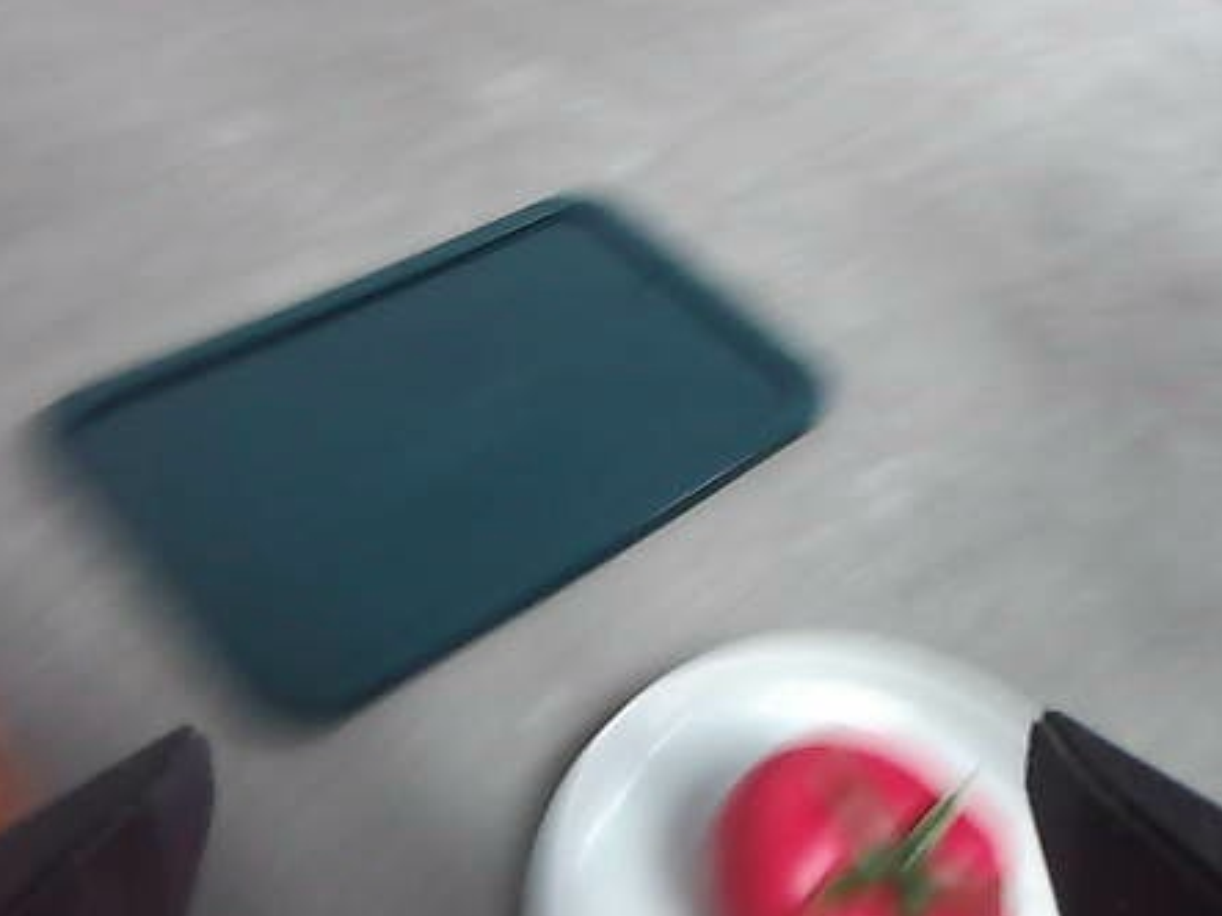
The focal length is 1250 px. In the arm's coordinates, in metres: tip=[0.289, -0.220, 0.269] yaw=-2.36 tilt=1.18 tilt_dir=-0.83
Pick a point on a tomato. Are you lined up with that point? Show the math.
Tomato: pixel (859, 887)
Where the gripper would land if lowered vertically: below the picture
Offset right in the picture: about 0.077 m
Offset up in the picture: about 0.088 m
Picture right, in the arm's axes = (cos(yaw), sin(yaw)) = (cos(-2.36), sin(-2.36)) = (-0.710, -0.704)
Picture up, in the arm's axes = (-sin(yaw), cos(yaw)) = (0.704, -0.710)
Move = offset right * picture right + offset up * picture up = 0.077 * (-0.710, -0.704) + 0.088 * (0.704, -0.710) = (0.007, -0.117) m
Goal = tip + move = (0.289, -0.220) + (0.007, -0.117) = (0.296, -0.337) m
Distance to move = sqrt(0.007^2 + (-0.117)^2) = 0.117 m
Lined up (within 0.02 m)? 0.117 >= 0.02, so no
